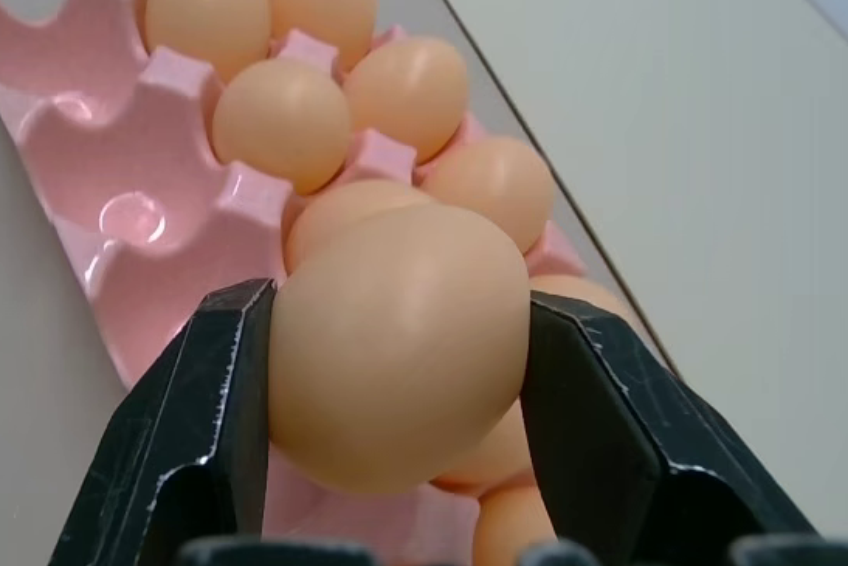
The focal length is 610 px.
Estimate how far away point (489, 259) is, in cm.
9.0
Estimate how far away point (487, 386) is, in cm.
8.6
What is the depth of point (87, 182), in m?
0.164
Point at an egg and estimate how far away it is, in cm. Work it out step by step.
Location: (408, 87)
Endpoints: (360, 63), (461, 118)
Span in pixels = √((461 − 360)² + (118 − 63)²) = 115 px
True span ≈ 3.7 cm
Depth = focal length × true span / span in pixels = 610 × 3.7 / 115 = 19.6 cm
